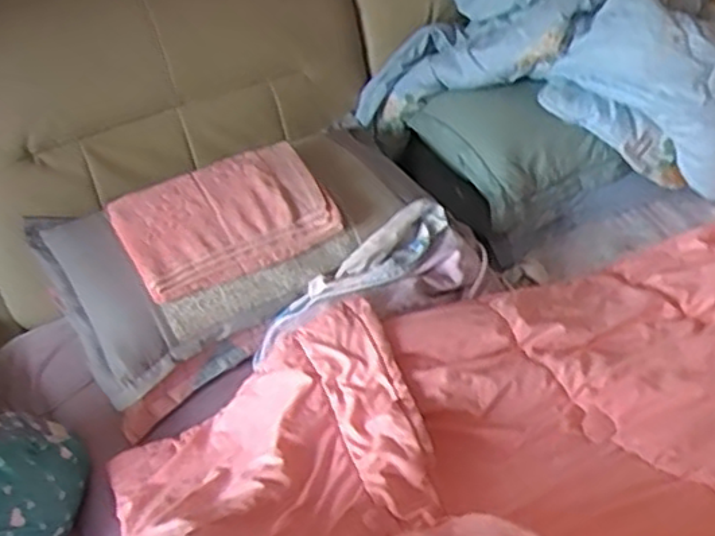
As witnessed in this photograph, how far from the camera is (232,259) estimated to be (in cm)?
129.8

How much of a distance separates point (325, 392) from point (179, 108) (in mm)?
709

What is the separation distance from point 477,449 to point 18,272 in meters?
0.973

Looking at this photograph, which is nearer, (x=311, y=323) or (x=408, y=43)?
(x=311, y=323)

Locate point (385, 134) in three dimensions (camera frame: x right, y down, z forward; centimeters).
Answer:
(6.0, -28.7, 169.9)

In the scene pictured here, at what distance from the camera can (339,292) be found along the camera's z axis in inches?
53.98

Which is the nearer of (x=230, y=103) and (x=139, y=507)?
(x=139, y=507)

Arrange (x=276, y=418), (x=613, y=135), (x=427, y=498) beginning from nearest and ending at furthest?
(x=427, y=498), (x=276, y=418), (x=613, y=135)

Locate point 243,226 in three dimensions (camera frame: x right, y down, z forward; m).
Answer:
(-0.197, -0.071, 1.352)

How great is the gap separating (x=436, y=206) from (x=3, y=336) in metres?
0.948

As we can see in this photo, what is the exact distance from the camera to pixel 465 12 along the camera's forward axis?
1753 millimetres

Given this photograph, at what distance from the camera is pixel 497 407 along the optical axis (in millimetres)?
1222

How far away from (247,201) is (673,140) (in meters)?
0.884

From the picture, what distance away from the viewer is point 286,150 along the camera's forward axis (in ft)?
4.731

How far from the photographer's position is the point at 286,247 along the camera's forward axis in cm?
132.9

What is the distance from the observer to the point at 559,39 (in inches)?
63.28

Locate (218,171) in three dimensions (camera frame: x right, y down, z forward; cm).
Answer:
(-24.0, -16.7, 135.6)

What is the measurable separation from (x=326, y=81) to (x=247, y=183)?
45.0cm

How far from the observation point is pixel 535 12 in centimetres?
162.9

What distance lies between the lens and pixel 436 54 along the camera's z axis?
1.695 m

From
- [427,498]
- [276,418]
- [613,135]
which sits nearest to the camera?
[427,498]

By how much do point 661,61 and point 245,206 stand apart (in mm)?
831

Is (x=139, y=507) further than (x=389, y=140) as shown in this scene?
No
